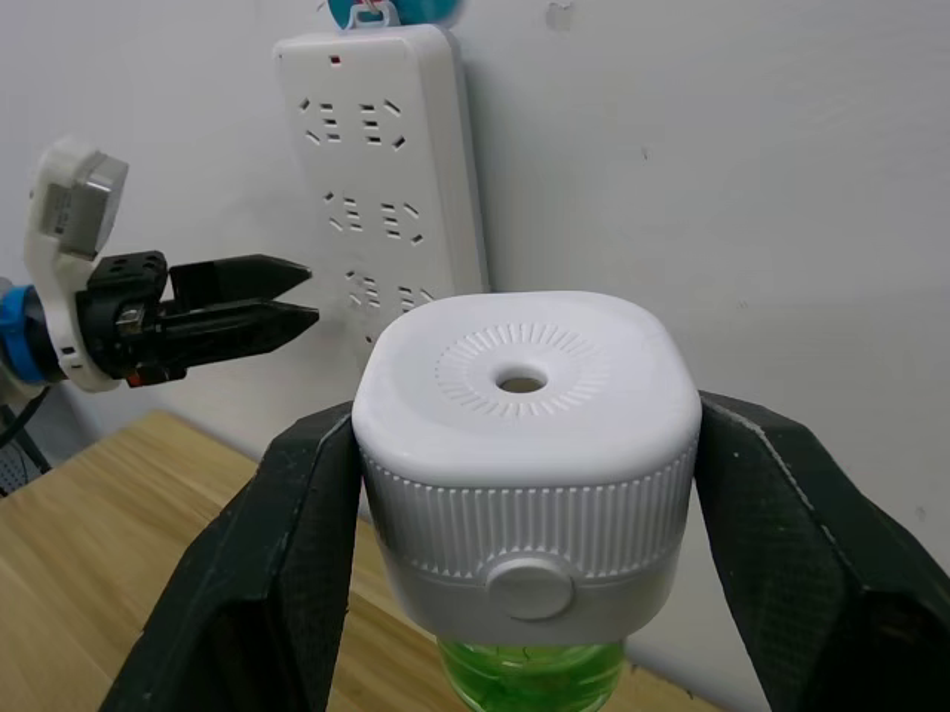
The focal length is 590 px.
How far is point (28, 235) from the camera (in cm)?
25.2
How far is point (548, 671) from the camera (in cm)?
9.9
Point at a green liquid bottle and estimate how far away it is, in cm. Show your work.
Location: (526, 680)
Edge pixels: (449, 675), (617, 679)
Apparent size = √((617 − 449)² + (679 − 675)²) = 168 px
Actual size ≈ 3.1 cm
Distance = focal length × actual size / apparent size = 590 × 3.1 / 168 = 10.9 cm
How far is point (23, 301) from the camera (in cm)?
28.4
